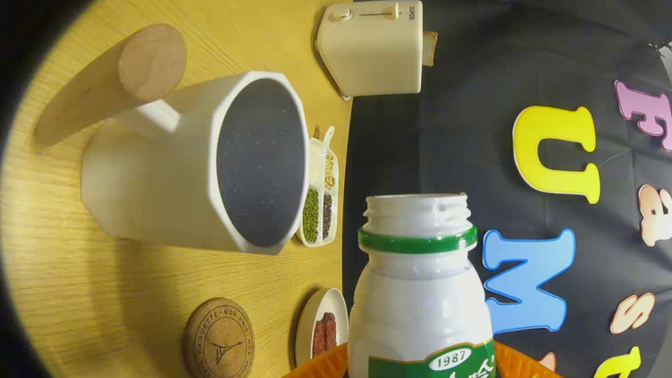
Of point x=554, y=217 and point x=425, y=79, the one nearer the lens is point x=554, y=217.
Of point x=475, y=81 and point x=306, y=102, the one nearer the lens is point x=306, y=102.
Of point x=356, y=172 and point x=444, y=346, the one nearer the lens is point x=444, y=346.
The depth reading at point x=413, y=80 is 58.4 cm.
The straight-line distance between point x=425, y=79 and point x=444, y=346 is 90.3 cm.
